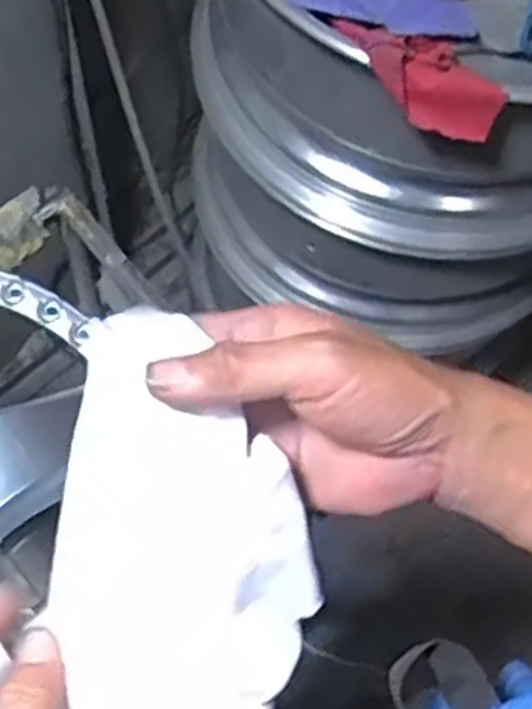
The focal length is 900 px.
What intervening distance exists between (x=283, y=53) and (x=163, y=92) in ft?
1.368

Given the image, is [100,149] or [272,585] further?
[100,149]

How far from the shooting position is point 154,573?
0.367m

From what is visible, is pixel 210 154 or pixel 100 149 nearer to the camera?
pixel 210 154

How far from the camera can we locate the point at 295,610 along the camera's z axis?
371mm

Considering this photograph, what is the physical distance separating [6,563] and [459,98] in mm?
427

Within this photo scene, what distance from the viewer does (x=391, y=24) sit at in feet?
2.127

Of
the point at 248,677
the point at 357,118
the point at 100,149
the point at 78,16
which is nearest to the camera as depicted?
the point at 248,677

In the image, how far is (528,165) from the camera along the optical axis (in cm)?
74.1

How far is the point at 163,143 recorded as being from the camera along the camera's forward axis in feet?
3.844

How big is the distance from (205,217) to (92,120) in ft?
0.572

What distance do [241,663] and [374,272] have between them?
0.590 m

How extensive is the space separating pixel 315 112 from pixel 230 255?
29.5cm

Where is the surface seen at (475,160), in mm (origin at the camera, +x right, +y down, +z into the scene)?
(169, -157, 728)

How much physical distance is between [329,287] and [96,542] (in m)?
0.623

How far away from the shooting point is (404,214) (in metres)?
0.807

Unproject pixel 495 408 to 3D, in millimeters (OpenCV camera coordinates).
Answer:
(92, 22, 362)

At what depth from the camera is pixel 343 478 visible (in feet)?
1.242

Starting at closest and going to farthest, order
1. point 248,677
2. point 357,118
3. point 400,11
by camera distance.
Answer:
point 248,677
point 400,11
point 357,118

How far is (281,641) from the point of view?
1.227 ft

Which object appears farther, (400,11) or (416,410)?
(400,11)

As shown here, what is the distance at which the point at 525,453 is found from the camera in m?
0.364

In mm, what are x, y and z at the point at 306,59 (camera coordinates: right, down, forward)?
(32, -237, 724)
